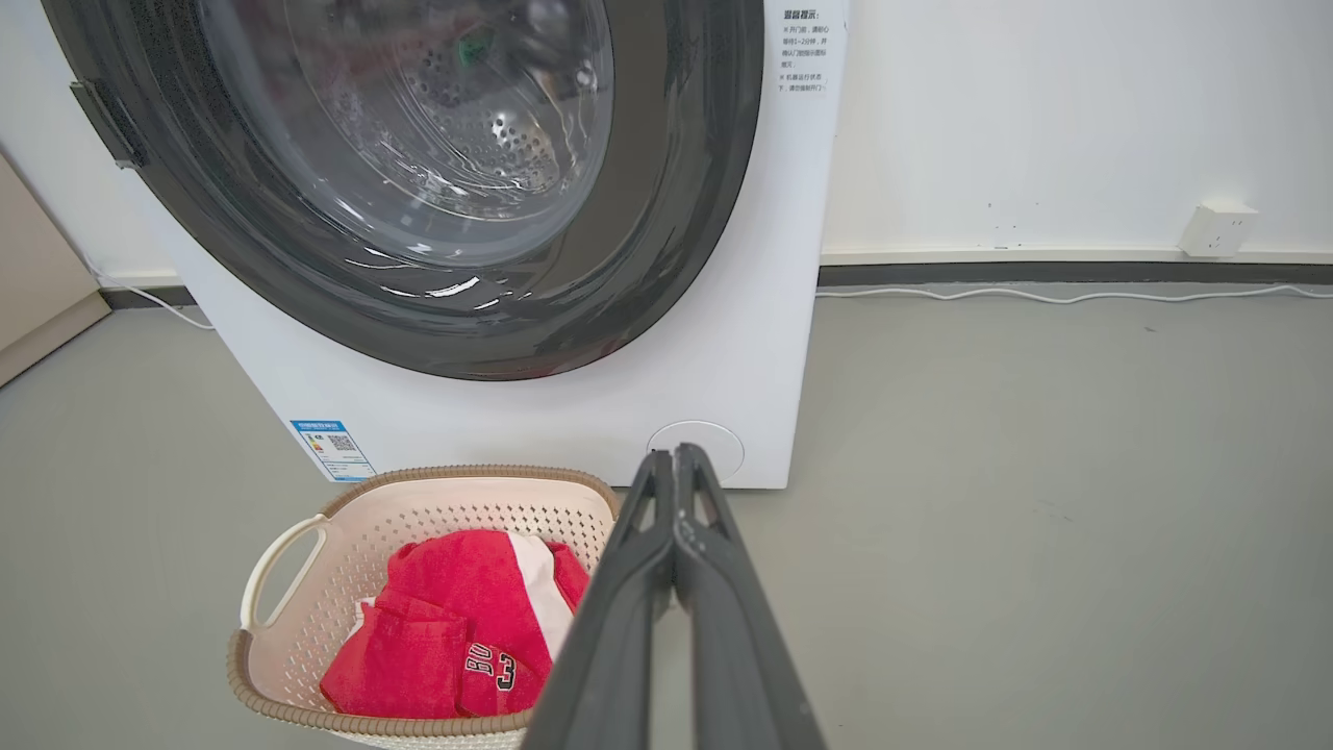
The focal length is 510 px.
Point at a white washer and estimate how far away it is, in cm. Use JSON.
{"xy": [525, 303], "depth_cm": 40.8}
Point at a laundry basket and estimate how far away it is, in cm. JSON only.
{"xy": [419, 503], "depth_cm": 52.9}
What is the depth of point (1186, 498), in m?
0.551
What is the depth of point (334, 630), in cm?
46.6
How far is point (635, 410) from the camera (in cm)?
54.1
